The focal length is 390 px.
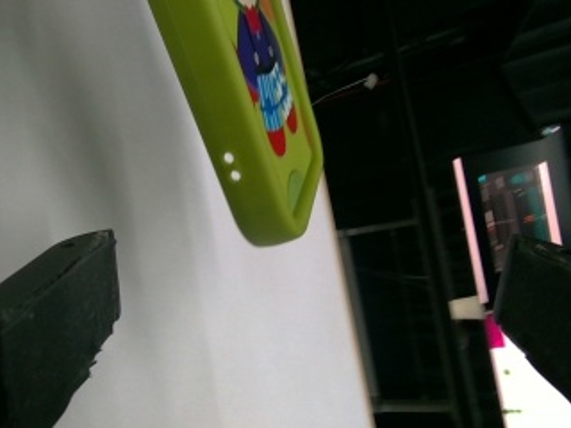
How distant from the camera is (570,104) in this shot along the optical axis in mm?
1543

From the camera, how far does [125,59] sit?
179 mm

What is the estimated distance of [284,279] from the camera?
0.993 ft

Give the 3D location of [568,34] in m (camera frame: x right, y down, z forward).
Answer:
(1.069, -0.680, 1.511)

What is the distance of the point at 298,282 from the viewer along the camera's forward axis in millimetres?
330

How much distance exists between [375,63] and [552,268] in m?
1.474

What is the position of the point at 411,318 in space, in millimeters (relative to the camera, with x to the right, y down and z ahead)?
(568, 474, 1784)

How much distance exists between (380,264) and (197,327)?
5.387ft

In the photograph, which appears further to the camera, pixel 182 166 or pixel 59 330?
pixel 182 166

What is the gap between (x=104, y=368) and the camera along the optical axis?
13.6 centimetres

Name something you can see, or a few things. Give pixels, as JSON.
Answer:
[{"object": "case", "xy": [264, 98]}]

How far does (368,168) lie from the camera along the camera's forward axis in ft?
5.184

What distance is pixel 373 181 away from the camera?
158.9cm

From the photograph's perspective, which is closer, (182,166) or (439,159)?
(182,166)

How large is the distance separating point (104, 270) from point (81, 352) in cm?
1.5

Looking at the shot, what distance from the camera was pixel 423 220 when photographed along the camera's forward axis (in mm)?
1094

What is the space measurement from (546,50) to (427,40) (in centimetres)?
45.8

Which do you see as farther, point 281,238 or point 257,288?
point 257,288
